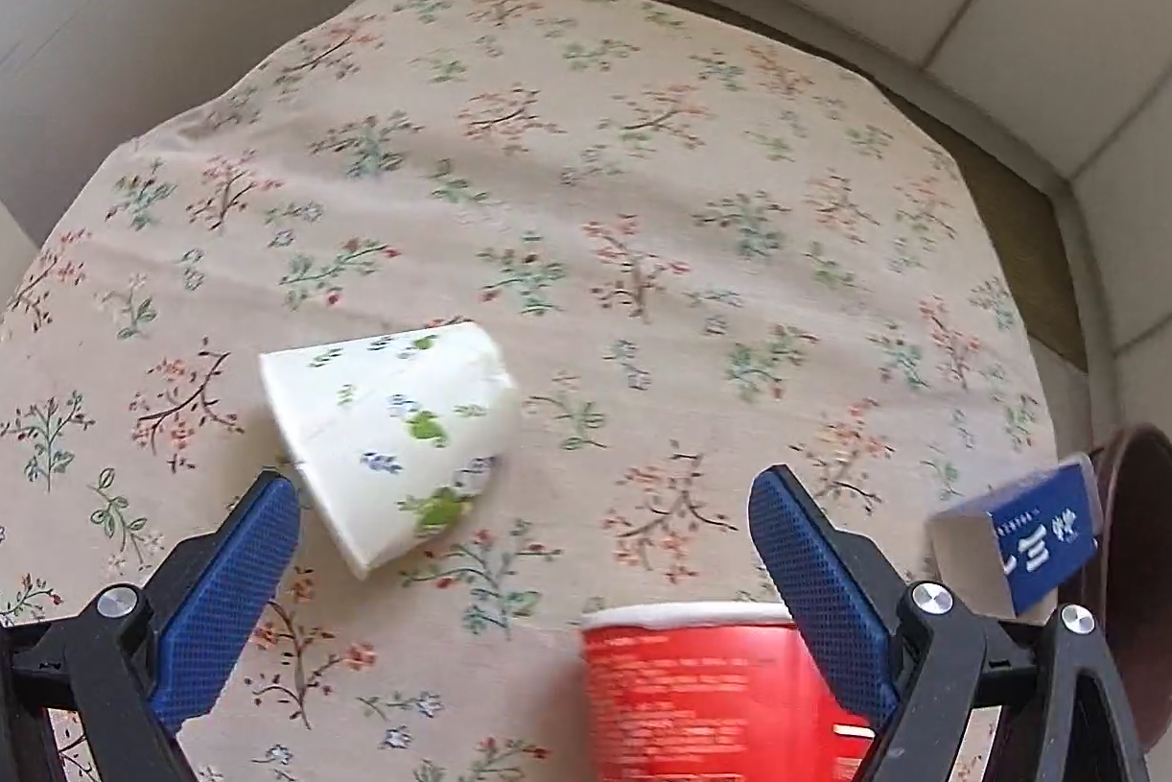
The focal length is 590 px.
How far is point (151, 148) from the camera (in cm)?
27.1
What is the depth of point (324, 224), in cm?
26.5
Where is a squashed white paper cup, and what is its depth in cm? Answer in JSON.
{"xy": [394, 429], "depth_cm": 18.7}
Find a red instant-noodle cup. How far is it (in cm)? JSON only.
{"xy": [725, 746], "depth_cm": 12.4}
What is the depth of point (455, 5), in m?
0.357
